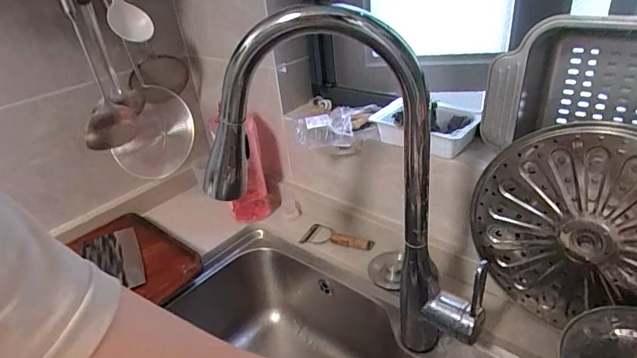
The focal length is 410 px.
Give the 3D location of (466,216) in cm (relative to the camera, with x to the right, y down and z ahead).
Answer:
(22.6, 5.7, 61.8)

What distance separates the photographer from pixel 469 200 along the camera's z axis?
0.605 meters

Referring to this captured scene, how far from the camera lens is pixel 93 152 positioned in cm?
80.5

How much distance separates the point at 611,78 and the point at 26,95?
869mm

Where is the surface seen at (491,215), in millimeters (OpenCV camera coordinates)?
(239, 50, 556)

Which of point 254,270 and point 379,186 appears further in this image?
point 254,270

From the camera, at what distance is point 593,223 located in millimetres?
475

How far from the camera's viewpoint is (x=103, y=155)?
81.5 centimetres

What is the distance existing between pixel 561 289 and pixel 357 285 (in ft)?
1.027

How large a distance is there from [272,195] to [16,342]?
2.458 feet

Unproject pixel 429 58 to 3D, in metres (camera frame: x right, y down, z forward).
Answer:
(0.215, -0.234, 0.786)

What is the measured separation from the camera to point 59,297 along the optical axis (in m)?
0.183

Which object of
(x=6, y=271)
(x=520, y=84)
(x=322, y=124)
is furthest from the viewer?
(x=322, y=124)

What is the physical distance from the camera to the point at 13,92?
2.261 ft

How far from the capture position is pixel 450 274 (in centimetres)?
64.7

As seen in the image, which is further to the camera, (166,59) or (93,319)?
(166,59)

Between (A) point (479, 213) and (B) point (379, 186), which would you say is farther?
(B) point (379, 186)

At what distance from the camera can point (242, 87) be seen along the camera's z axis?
1.417 feet

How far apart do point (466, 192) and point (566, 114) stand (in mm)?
169

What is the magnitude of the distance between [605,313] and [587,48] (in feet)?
1.048

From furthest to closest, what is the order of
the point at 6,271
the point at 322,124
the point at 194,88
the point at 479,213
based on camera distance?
the point at 194,88 → the point at 322,124 → the point at 479,213 → the point at 6,271

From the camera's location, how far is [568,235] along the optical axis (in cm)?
49.8

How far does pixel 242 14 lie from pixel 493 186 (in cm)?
55.5
